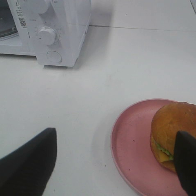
TCP to the burger at <183, 122> along tool axis (cm) = 16.6
wrist-cam end effector alignment to the pink plate at <128, 151> (cm) = right: 2.4; down: 16.7
TCP to the pink plate at <128, 151> along tool axis (cm) = 20.9
required lateral move for the burger at <183, 122> = right
